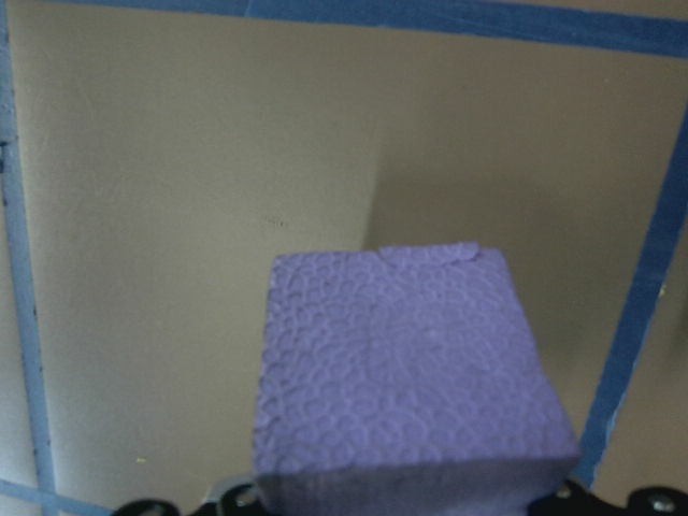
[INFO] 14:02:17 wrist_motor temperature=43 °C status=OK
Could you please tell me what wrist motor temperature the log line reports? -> The log line reports a wrist motor temperature of 43 °C.
Find the distance between the purple block at (403,371) and the camera. No need to be exact. Use a full sentence. -> The purple block at (403,371) sits 113 millimeters from the camera.
Say the depth of point (527,183). No need to be exact. Use a full sentence. -> From the look of it, point (527,183) is 162 millimeters from the camera.
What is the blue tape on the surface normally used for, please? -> Masking or marking off areas
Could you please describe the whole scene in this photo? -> A purple block with a bumpy, pebbled texture sits near the bottom of the view, with dark gripper parts visible on either side of it. Behind it is a plain tan or brownish surface marked with lines of blue tape.
How far does point (110,256) sit from the purple block at (403,371)? No need to be exact. Use a full sentence. -> distance from the purple block at (403,371) to point (110,256) is roughly 144 millimeters
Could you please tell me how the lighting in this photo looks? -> Rather dim, with soft shadows
